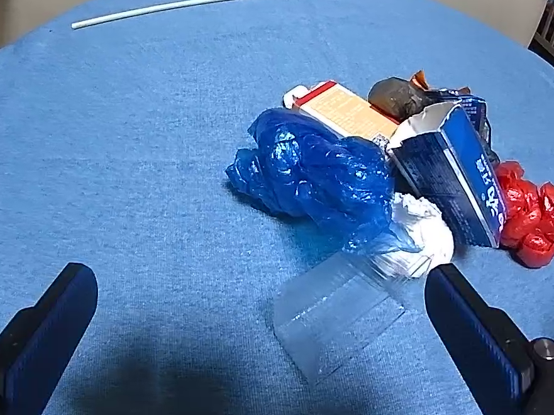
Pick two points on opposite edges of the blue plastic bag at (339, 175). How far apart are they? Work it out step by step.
Physical span ~ 5.5 cm
Edge pixels: (315, 221), (359, 138)
Span in the image = sqrt((359 - 315)**2 + (221 - 138)**2) = 94 px
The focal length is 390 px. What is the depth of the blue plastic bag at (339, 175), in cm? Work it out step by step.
Depth = focal length * physical span / span in the image = 390 * 5.5 / 94 = 22.8 cm
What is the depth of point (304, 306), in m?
0.213
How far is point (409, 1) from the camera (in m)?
0.639
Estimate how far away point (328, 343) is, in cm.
19.6
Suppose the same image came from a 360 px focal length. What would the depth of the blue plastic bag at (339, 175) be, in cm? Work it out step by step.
Depth = focal length * physical span / span in the image = 360 * 5.5 / 94 = 21.1 cm
